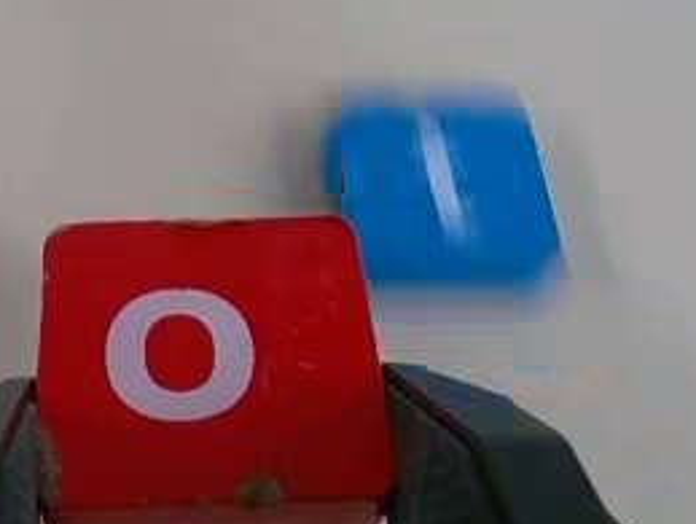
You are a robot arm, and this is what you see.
Could you check if the point at column 519, row 439 is closer to the camera than 160 mm?
Yes
Please estimate how far the point at column 245, row 361 lies from the point at column 519, row 439.
About 29 mm apart.
I want to know how far the point at column 245, row 361 is from the camera.
I'd say 99 mm.
